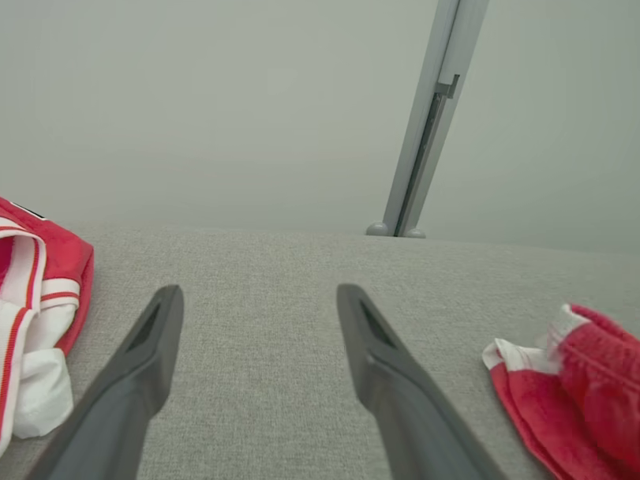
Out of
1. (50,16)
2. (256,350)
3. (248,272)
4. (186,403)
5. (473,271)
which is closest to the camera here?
(186,403)

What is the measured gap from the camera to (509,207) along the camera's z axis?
2.492 feet

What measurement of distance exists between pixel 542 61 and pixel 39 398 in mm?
752

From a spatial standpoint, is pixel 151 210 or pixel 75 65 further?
pixel 151 210

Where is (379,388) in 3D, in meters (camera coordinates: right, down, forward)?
(0.012, 0.030, 0.078)

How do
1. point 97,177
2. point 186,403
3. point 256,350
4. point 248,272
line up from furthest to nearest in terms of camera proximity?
point 97,177 → point 248,272 → point 256,350 → point 186,403

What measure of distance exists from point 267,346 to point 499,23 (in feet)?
1.984

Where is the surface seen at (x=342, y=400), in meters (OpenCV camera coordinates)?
(0.013, 0.090, 0.214)

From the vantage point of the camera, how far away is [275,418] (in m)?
0.197

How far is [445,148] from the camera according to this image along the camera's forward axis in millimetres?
695

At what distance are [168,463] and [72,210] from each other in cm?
67.5

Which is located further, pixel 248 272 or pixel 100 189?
pixel 100 189

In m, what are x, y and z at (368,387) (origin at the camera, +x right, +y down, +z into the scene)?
(0.010, 0.031, 0.082)

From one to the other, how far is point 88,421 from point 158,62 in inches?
25.64

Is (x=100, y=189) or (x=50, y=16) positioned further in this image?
(x=100, y=189)

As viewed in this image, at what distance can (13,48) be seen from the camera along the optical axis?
0.551 m

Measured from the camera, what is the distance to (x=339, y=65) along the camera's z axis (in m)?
0.626

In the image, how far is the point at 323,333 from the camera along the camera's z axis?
26.1 centimetres

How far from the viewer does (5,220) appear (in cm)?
20.3

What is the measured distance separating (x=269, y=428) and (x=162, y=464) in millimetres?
55

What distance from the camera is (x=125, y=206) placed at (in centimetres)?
69.5

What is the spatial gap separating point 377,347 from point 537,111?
719mm

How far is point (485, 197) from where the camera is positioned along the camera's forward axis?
2.447 ft
